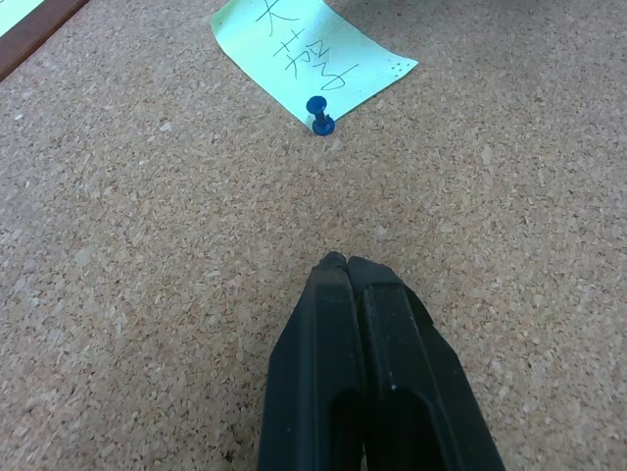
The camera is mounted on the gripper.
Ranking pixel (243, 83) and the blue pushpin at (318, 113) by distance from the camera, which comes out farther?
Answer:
pixel (243, 83)
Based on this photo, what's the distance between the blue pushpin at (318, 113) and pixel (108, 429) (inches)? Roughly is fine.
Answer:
4
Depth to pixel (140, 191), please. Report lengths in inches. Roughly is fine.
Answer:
5
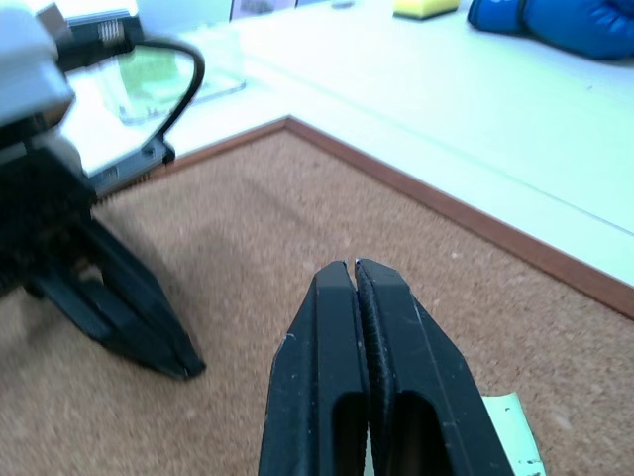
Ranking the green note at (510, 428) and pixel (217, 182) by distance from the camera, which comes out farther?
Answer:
pixel (217, 182)
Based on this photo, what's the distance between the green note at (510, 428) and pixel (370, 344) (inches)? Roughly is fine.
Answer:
4
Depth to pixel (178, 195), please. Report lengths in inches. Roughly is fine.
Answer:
10
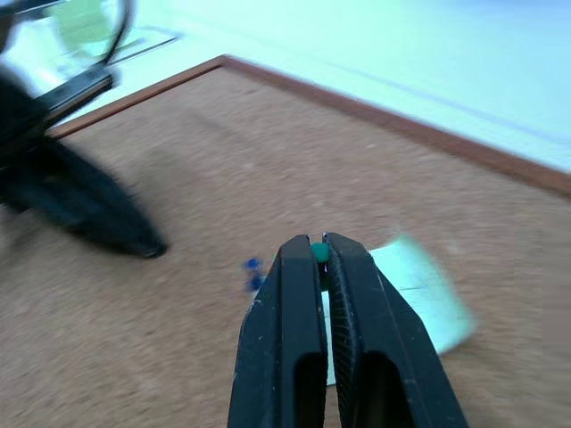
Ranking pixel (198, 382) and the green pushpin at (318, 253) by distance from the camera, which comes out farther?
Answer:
pixel (198, 382)
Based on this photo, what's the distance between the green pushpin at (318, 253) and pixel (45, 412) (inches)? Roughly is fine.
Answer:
4
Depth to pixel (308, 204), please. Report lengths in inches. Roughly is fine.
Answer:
7
